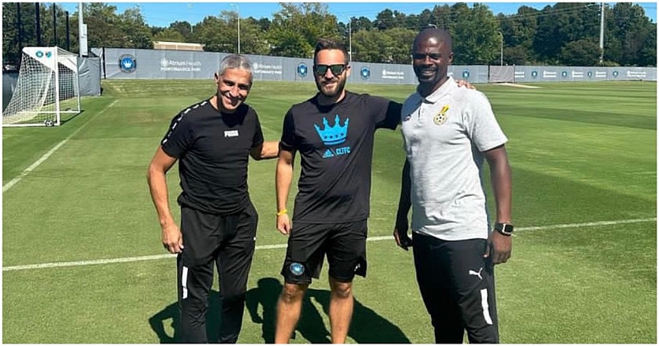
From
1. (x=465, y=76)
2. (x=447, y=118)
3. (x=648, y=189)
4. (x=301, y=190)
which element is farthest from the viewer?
(x=465, y=76)

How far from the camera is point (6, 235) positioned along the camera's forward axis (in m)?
7.54

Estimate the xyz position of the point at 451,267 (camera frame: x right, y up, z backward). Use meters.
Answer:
(0.65, -0.50, -3.55)

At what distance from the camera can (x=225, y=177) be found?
13.1ft

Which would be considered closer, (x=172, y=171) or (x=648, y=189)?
(x=648, y=189)

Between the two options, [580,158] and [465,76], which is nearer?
[580,158]

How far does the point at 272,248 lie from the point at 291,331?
111 inches

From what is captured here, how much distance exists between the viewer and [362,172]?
404cm

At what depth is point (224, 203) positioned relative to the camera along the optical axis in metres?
4.02

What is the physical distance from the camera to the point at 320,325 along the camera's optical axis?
4906 mm

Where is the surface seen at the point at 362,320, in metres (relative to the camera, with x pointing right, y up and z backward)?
(0.25, -1.10, -4.97)

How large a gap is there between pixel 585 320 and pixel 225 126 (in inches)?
118

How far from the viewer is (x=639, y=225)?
776 centimetres

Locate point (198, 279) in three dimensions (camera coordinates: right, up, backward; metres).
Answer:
(-0.79, -0.65, -4.04)

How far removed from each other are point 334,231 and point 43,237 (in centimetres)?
469

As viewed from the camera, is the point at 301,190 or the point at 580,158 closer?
the point at 301,190

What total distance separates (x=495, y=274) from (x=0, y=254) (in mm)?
4872

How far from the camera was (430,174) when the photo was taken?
3535 millimetres

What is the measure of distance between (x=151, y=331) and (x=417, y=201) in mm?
2298

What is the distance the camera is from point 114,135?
18.5 m

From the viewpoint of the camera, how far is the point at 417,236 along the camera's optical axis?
3.73m

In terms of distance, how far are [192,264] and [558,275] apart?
3.50 metres

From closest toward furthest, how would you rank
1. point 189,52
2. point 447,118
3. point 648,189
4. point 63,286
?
point 447,118, point 63,286, point 648,189, point 189,52
